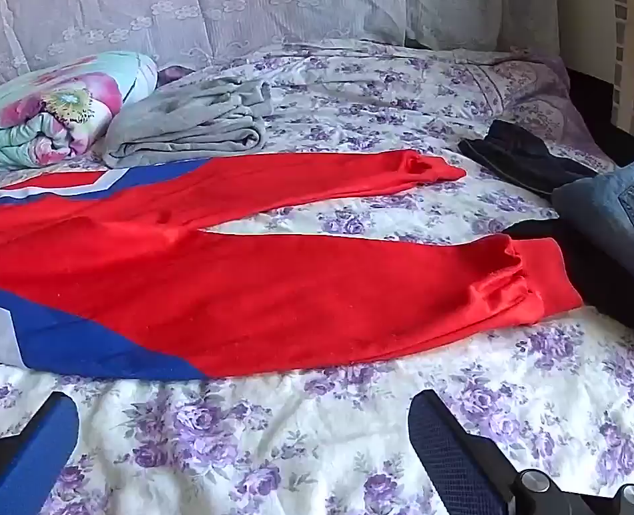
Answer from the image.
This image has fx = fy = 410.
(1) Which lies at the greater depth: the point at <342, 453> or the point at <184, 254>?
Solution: the point at <184, 254>
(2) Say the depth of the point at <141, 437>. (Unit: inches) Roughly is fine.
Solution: ~7 in
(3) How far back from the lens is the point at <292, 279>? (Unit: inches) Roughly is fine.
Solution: ~12 in
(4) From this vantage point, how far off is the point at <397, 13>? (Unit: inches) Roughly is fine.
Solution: ~31 in
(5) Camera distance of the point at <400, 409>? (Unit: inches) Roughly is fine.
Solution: ~8 in
